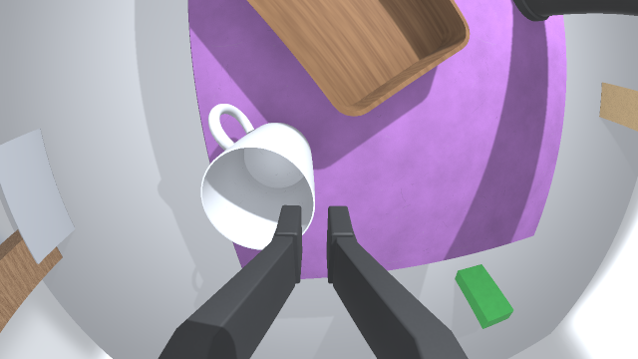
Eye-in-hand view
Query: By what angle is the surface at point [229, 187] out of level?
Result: ~88°
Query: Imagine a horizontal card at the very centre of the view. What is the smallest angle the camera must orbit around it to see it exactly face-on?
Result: ~23°
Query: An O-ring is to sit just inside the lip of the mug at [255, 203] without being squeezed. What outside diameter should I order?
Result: ~89 mm
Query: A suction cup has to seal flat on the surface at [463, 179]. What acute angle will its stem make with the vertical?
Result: ~0°
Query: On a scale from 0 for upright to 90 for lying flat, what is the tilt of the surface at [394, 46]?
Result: ~90°
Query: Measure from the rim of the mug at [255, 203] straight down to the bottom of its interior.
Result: ~115 mm
